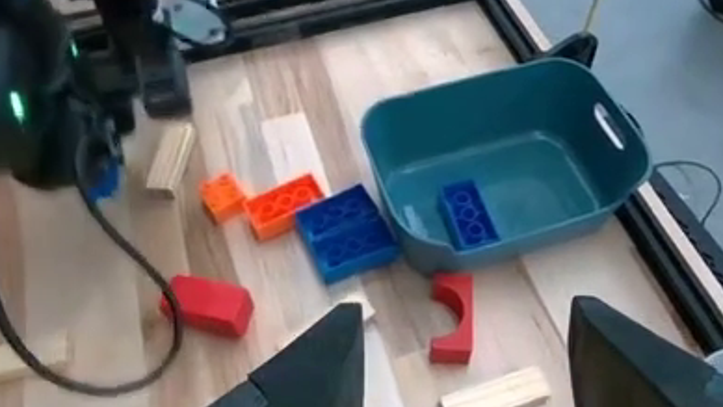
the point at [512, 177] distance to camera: 543 millimeters
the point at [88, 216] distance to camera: 549 millimeters
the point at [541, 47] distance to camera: 641 millimeters
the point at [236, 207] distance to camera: 535 millimeters
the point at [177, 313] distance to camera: 457 millimeters
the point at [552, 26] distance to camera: 2007 millimeters
